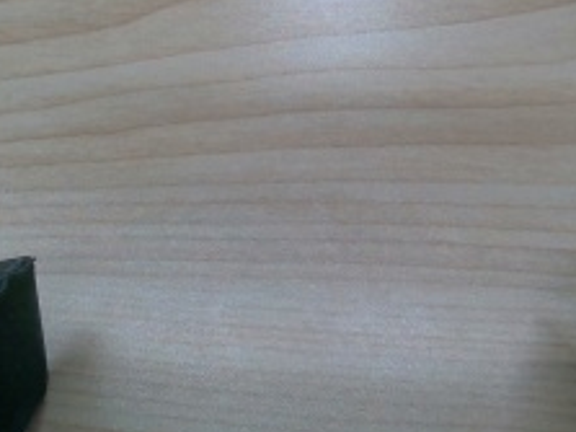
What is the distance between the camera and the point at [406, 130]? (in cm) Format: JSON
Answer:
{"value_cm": 12.4}
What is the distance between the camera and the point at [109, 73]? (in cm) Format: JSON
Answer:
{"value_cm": 13.0}
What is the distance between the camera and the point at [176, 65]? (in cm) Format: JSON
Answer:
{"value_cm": 13.2}
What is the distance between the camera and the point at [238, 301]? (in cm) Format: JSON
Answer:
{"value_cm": 10.4}
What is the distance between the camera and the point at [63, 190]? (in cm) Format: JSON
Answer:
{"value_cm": 11.4}
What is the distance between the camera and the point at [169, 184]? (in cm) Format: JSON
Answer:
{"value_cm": 11.6}
